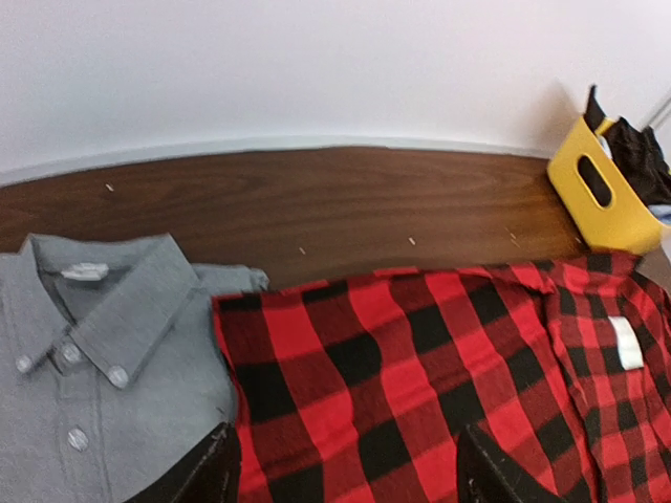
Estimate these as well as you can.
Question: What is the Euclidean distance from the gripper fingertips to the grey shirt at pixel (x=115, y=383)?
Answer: 16.8 centimetres

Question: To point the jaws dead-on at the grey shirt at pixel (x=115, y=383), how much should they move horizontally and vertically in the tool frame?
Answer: left 14.3 centimetres, down 5.5 centimetres

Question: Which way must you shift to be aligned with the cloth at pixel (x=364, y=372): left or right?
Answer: right

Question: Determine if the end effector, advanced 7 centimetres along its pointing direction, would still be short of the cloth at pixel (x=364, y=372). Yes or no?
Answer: yes

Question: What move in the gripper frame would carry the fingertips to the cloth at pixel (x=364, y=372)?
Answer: right 1.3 centimetres, down 9.4 centimetres, forward 13.6 centimetres

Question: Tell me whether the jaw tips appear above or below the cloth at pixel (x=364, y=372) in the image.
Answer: below

